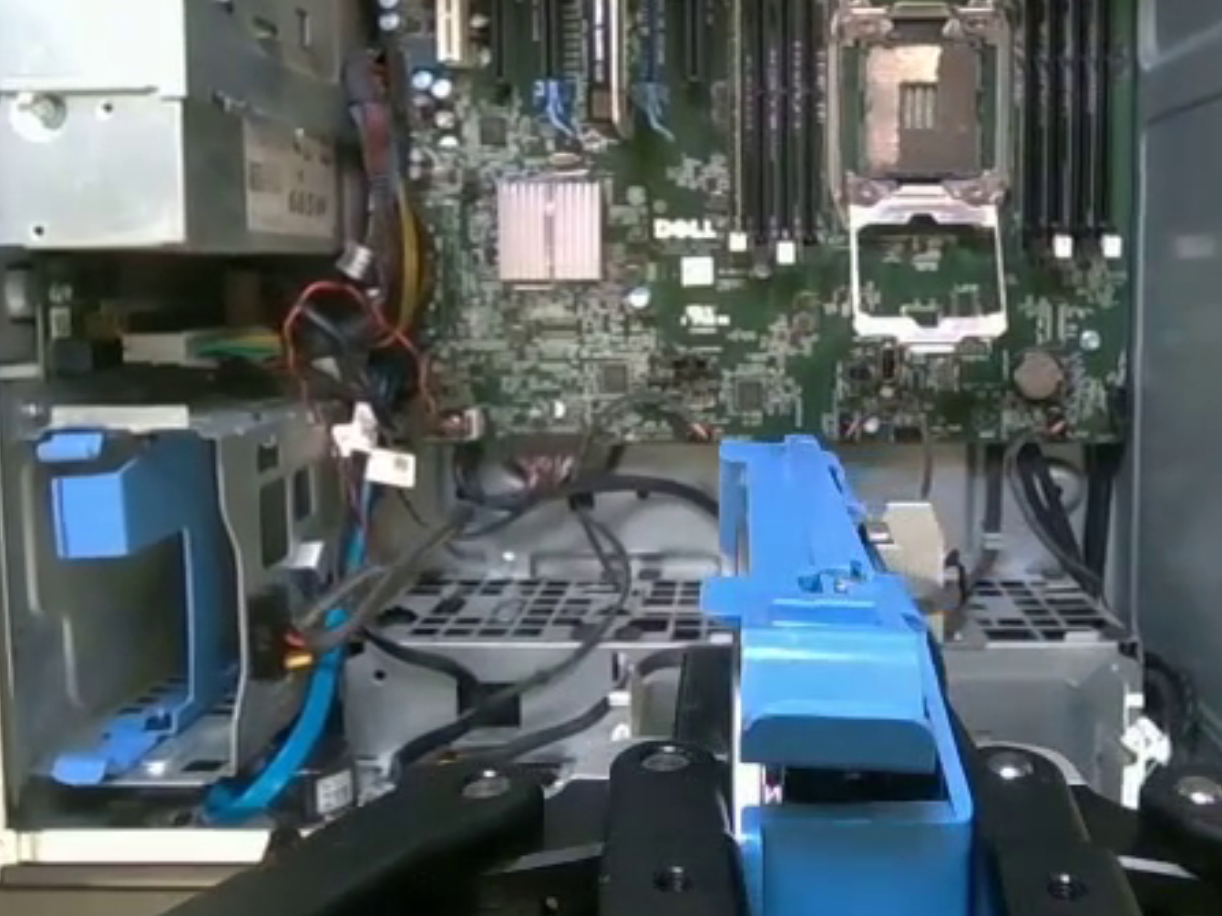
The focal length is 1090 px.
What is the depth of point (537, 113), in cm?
46.8
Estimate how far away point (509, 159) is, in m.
0.470
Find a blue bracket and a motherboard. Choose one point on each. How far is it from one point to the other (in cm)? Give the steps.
Blue bracket: pixel (862, 887), depth: about 10.3 cm
Motherboard: pixel (758, 34), depth: about 46.0 cm
Gap in the image plane: about 19.0 cm
Depth gap = 46.0 - 10.3 = 35.7 cm
Total distance = sqrt(gap in the image plane^2 + depth gap^2) = sqrt(19.0^2 + 35.7^2) = 40.4 cm
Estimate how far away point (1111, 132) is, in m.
0.461
